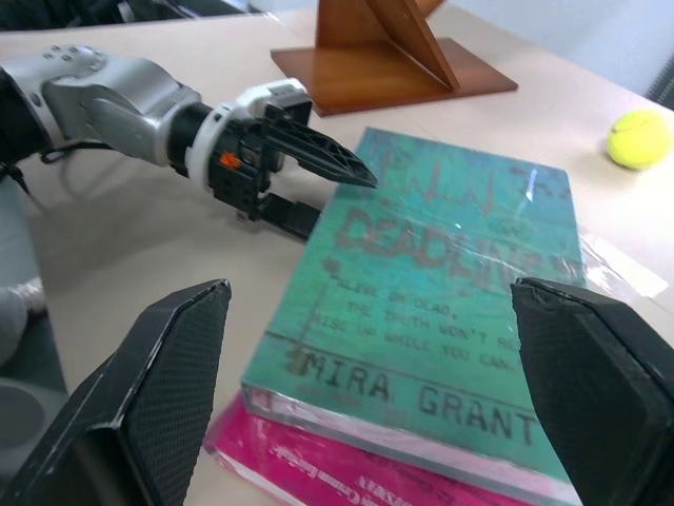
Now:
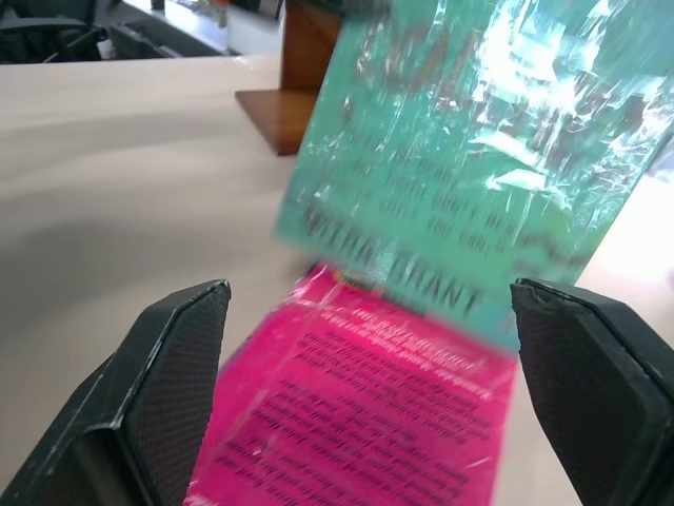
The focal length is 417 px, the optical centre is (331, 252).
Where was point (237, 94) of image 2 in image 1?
[272, 53]
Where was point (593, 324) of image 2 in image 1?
on the gripper
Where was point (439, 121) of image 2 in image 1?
moved
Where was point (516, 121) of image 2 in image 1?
moved
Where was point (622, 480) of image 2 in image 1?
on the gripper
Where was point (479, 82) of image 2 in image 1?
moved
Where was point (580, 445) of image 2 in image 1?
on the gripper
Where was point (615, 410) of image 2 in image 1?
on the gripper
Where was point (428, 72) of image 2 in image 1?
moved
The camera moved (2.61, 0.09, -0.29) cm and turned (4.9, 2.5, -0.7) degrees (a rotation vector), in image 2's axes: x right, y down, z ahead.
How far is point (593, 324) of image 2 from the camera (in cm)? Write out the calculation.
Same point in image 1: it moves with the camera, so can't triangulate
Depth: about 7.1 cm
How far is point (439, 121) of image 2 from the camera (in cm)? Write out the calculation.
Same point in image 1: it moved, so can't triangulate
Depth: about 20.0 cm
